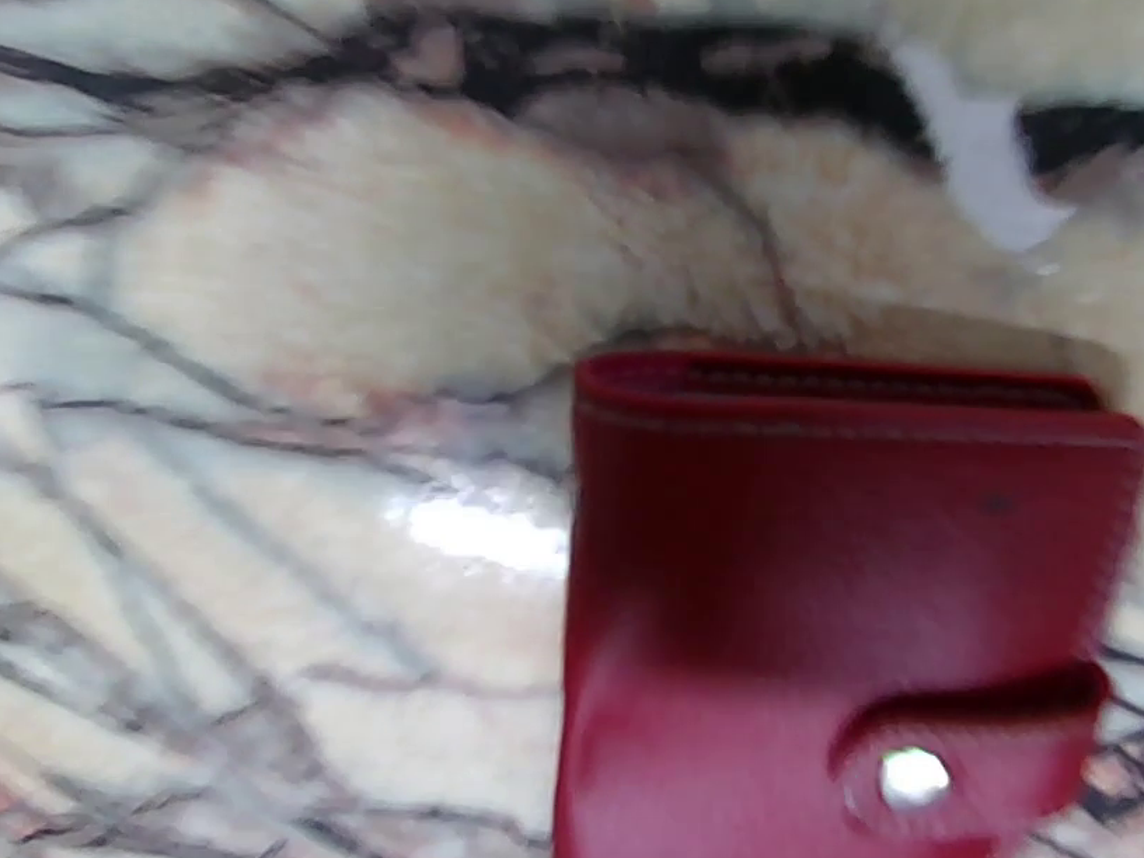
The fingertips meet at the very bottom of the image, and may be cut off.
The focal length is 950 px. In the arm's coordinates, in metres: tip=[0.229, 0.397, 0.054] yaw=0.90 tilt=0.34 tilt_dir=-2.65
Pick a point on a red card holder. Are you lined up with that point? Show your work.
Red card holder: at (841, 581)
Going straight down, the gripper lands at: (565, 666)
Error right in the image: about 0.034 m
Error up in the image: about 0.018 m
Image right, in the arm's axes = (cos(yaw), sin(yaw)) = (cos(0.90), sin(0.90)) = (0.622, 0.783)
Image up, in the arm's axes = (-sin(yaw), cos(yaw)) = (-0.783, 0.622)
Move = error right * image right + error up * image up = 0.034 * (0.622, 0.783) + 0.018 * (-0.783, 0.622) = (0.007, 0.038) m
New position = tip + move = (0.229, 0.397) + (0.007, 0.038) = (0.236, 0.435) m
Distance to move = sqrt(0.007^2 + 0.038^2) = 0.039 m
Lined up (within 0.02 m)? 0.039 >= 0.02, so no
